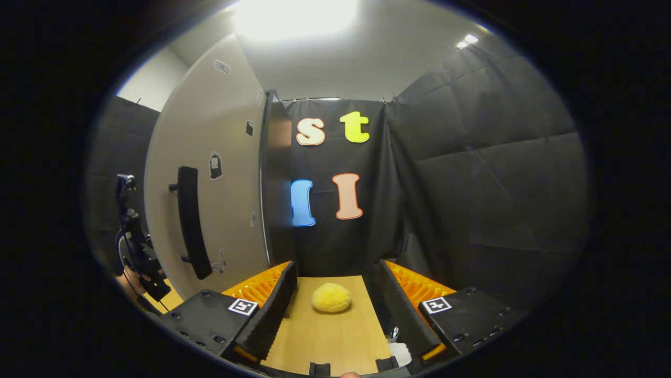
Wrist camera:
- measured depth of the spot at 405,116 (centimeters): 82
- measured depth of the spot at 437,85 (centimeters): 52
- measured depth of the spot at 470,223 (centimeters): 46
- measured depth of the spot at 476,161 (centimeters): 44
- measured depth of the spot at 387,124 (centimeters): 102
